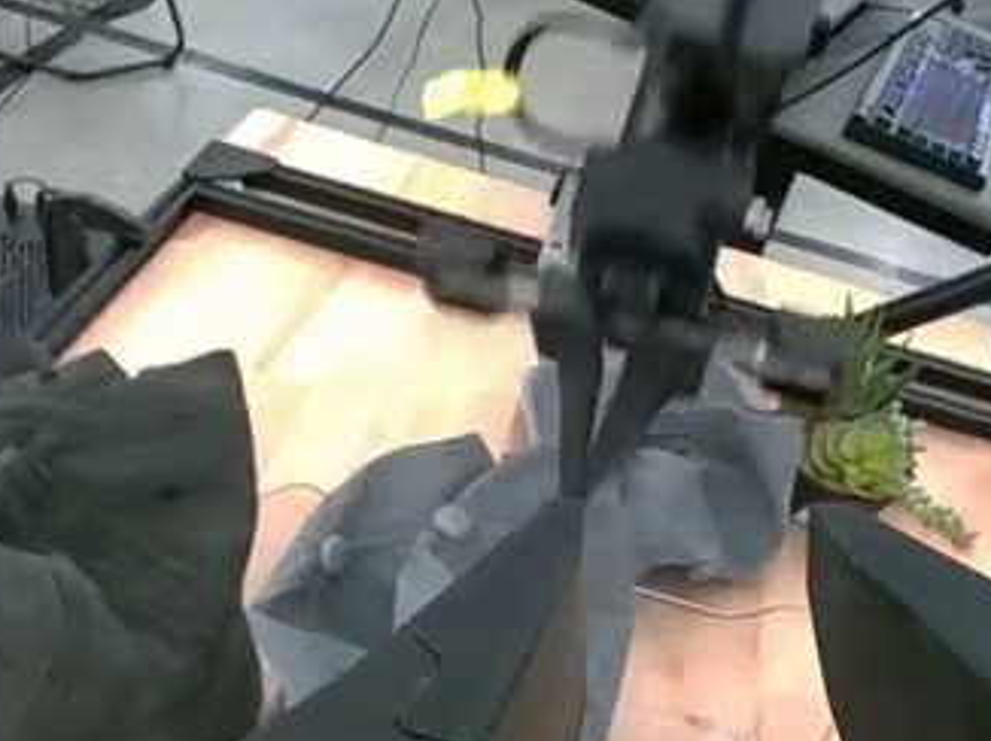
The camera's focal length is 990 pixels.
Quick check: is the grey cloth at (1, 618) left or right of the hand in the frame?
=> left
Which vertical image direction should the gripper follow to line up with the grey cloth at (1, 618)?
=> down
